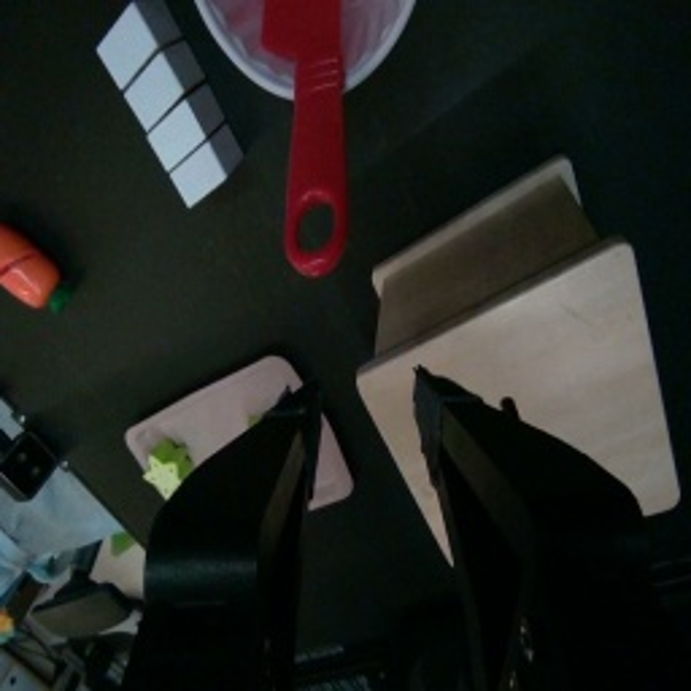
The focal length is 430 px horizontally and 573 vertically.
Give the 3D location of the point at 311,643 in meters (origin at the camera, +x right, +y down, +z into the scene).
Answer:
(-0.051, 0.321, 0.600)

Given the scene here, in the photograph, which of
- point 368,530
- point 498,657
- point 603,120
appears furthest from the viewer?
point 368,530

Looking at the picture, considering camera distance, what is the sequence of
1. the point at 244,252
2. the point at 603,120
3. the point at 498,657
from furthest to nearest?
the point at 244,252, the point at 603,120, the point at 498,657

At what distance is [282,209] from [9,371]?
1.178 feet

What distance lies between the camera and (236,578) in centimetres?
7.0

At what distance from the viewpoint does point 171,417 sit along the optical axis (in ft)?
1.482

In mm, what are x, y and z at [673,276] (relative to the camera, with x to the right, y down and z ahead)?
(246, -38, 317)

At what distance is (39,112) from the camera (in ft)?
1.106

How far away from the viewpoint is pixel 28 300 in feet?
1.235

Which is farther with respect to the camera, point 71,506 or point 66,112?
point 71,506

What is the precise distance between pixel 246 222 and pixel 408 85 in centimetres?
15.1

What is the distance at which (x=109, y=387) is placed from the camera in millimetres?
451

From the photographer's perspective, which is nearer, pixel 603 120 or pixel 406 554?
pixel 603 120

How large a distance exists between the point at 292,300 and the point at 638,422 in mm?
260

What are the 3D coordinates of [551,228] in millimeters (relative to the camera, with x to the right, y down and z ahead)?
(122, -52, 253)

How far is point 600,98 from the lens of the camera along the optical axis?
0.278 m

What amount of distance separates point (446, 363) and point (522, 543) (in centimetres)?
16.7

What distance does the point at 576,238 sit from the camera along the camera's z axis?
0.768ft

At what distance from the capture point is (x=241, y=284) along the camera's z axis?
375mm

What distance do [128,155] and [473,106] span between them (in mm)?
270

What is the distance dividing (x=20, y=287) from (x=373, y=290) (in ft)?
1.020

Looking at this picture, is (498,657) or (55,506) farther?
(55,506)

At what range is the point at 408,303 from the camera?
0.292 metres
